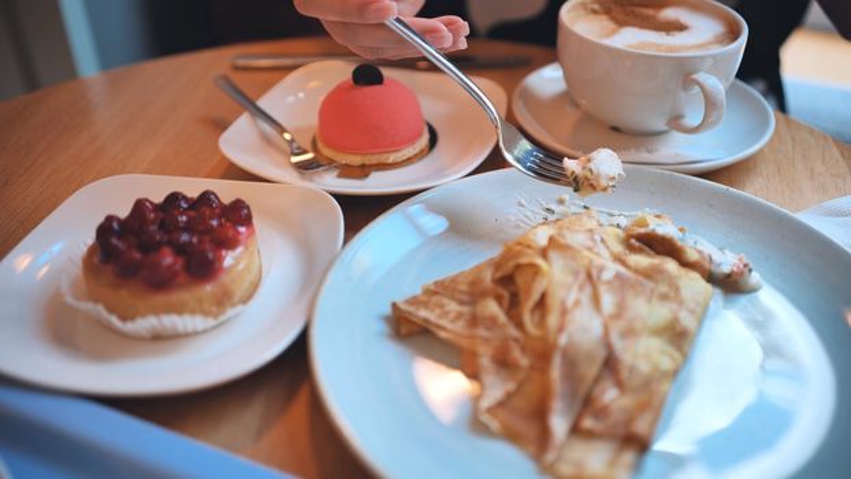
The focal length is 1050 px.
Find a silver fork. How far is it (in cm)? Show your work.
Pixel: (504, 127)
Endpoints: (394, 18), (571, 186)
Apparent size = √((571 − 394)² + (186 − 18)²) = 244 px
Real size ≈ 13.9 cm
Depth = focal length × real size ÷ apparent size = 1050 × 13.9 ÷ 244 = 59.8 cm
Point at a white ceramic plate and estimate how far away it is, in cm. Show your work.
Pixel: (301, 121)
Endpoints: (219, 137), (493, 129)
Apparent size = √((493 − 219)² + (137 − 129)²) = 274 px
Real size ≈ 17.2 cm
Depth = focal length × real size ÷ apparent size = 1050 × 17.2 ÷ 274 = 65.9 cm
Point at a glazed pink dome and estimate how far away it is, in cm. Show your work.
Pixel: (370, 117)
Endpoints: (319, 119), (422, 115)
Apparent size = √((422 − 319)² + (119 − 115)²) = 103 px
Real size ≈ 6.3 cm
Depth = focal length × real size ÷ apparent size = 1050 × 6.3 ÷ 103 = 64.2 cm
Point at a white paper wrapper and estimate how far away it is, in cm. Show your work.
Pixel: (138, 323)
Endpoints: (60, 290), (237, 315)
Apparent size = √((237 − 60)² + (315 − 290)²) = 179 px
Real size ≈ 8.4 cm
Depth = focal length × real size ÷ apparent size = 1050 × 8.4 ÷ 179 = 49.3 cm
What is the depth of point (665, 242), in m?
0.529
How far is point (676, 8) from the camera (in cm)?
67.2
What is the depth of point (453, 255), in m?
0.545
